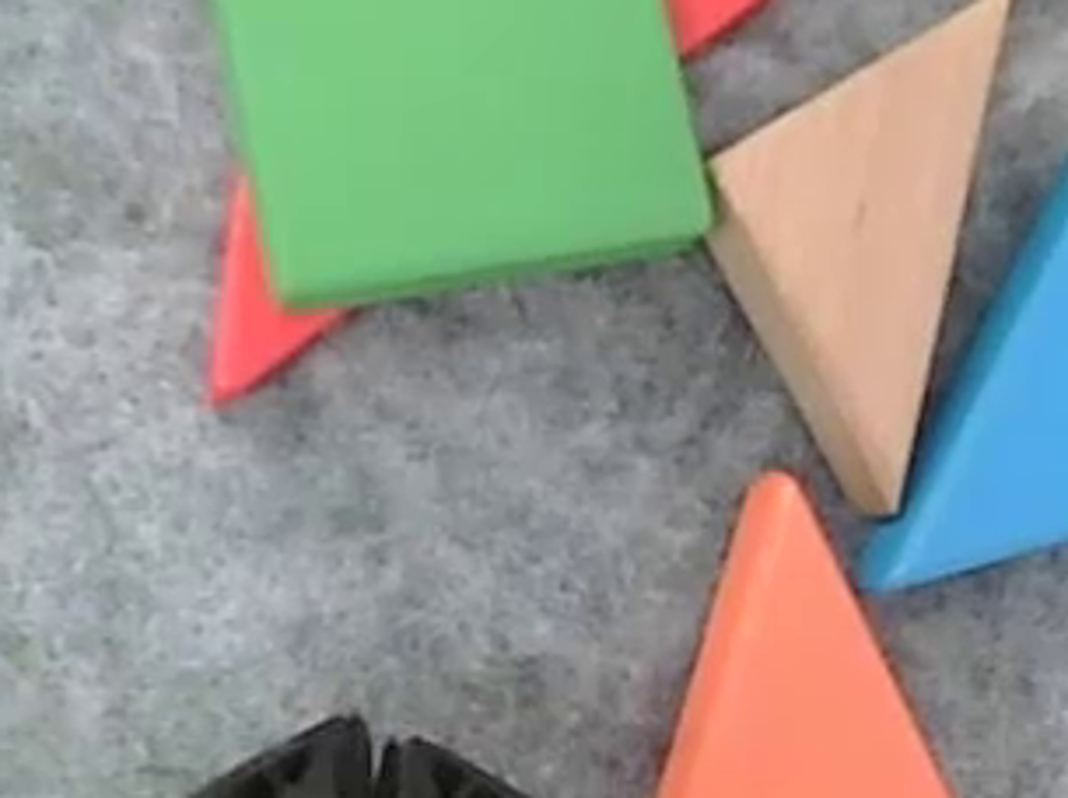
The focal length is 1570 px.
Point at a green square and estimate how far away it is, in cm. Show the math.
Location: (453, 78)
Endpoints: (233, 80), (665, 10)
Size in pixels = sqrt((665 - 233)^2 + (80 - 10)^2) = 438 px
True size: about 3.5 cm
Distance = focal length * true size / size in pixels = 1570 * 3.5 / 438 = 12.5 cm
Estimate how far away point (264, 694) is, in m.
0.134
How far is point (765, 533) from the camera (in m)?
0.135
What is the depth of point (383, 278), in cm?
12.1
